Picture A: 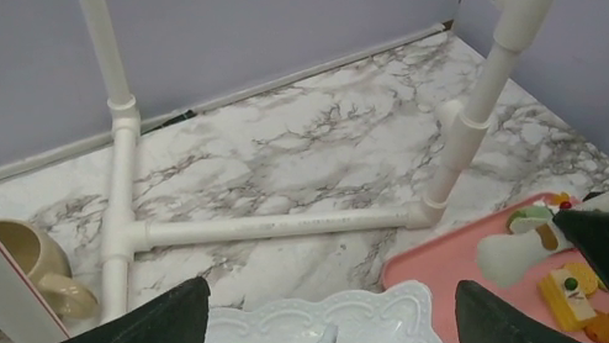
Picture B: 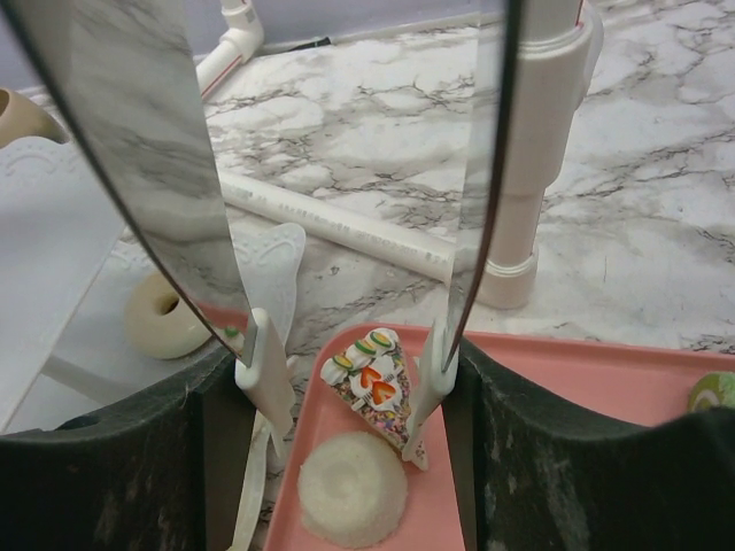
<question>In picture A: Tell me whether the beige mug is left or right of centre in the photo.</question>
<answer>left</answer>
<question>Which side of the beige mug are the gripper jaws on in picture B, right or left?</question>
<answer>right</answer>
